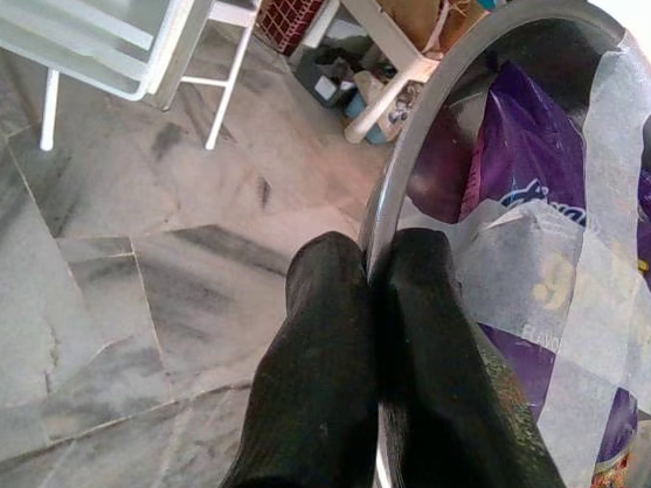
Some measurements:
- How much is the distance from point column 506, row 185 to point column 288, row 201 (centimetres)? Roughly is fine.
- About 125 cm.
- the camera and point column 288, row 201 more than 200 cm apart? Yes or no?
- no
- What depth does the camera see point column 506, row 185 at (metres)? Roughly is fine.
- The camera is 0.12 m from point column 506, row 185.
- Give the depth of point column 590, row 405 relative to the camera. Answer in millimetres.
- About 118 mm from the camera.
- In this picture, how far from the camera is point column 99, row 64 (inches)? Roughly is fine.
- Roughly 29 in.
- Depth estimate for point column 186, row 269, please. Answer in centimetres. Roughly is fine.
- Approximately 102 cm.
